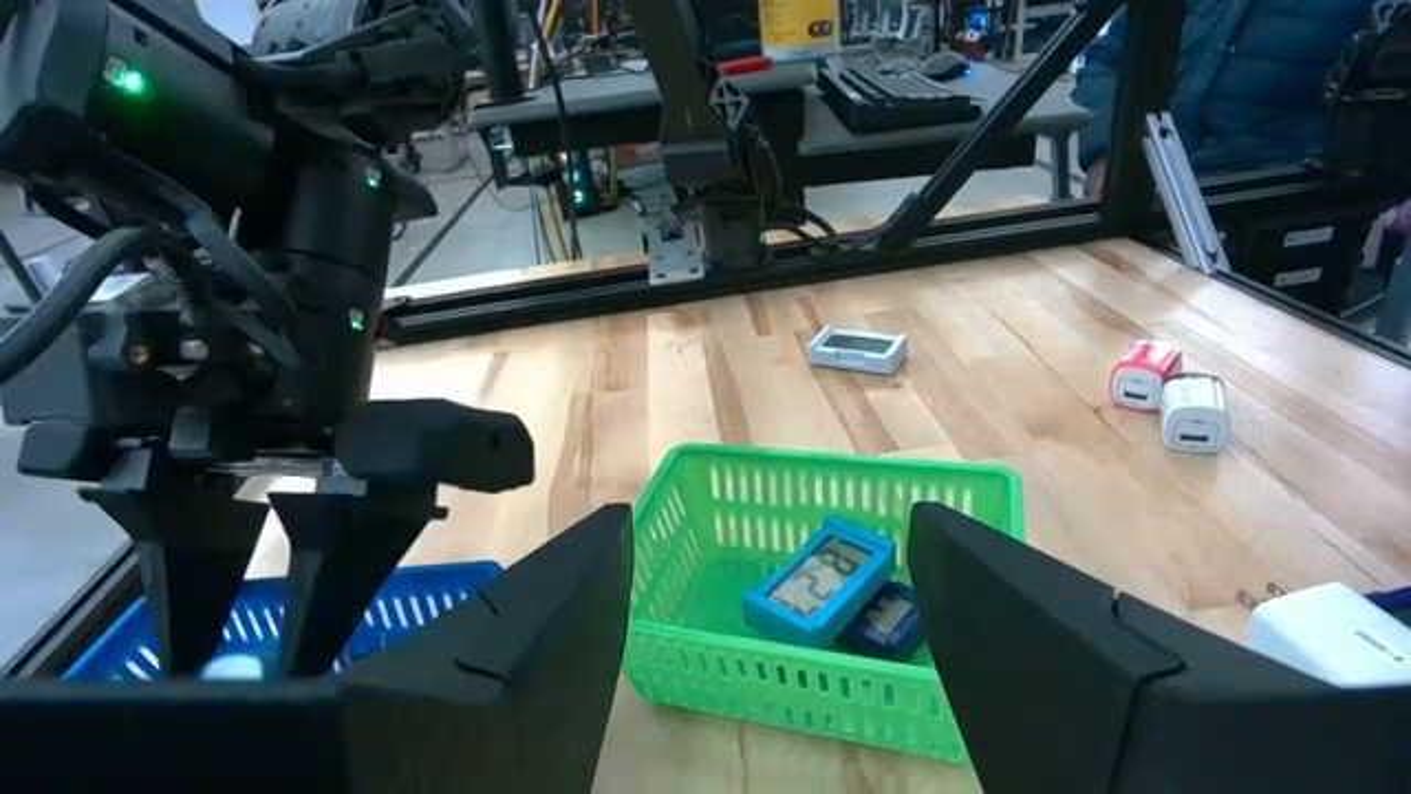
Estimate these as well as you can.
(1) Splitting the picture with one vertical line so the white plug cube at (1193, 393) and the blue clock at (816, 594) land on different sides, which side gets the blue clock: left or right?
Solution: left
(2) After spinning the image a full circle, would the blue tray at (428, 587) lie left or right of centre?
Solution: left
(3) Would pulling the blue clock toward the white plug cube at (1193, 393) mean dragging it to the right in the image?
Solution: yes
